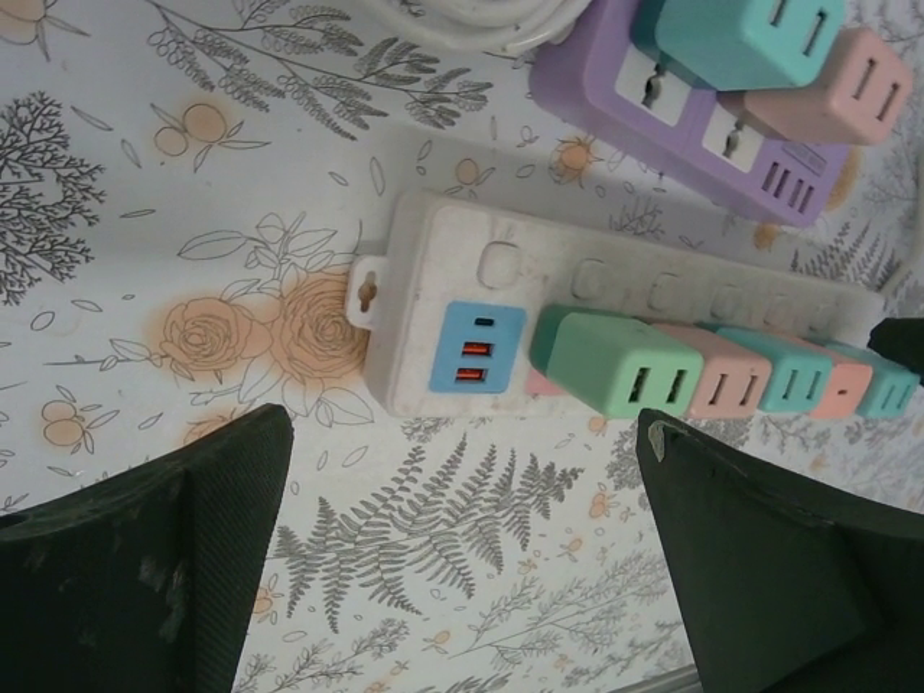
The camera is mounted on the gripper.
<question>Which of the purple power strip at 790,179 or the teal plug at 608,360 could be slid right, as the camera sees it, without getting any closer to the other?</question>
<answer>The purple power strip</answer>
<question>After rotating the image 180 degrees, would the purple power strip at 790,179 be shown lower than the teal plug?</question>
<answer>Yes</answer>
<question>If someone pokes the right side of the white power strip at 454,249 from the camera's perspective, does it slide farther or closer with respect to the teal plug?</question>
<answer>Farther</answer>
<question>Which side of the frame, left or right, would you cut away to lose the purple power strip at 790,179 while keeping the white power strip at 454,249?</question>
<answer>Right</answer>
